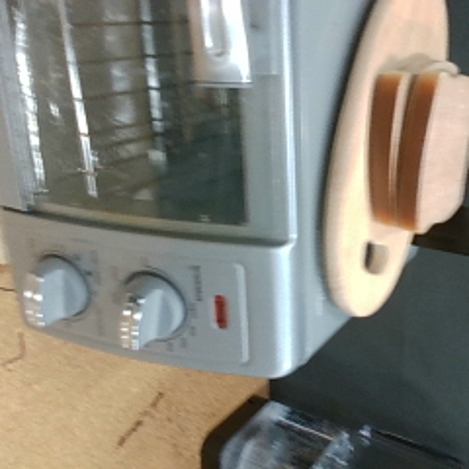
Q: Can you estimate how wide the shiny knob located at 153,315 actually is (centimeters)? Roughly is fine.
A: The true width of the shiny knob located at 153,315 is 3 centimeters.
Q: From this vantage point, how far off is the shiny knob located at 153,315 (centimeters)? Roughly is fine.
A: Measured from the camera, the shiny knob located at 153,315 is 31 centimeters away.
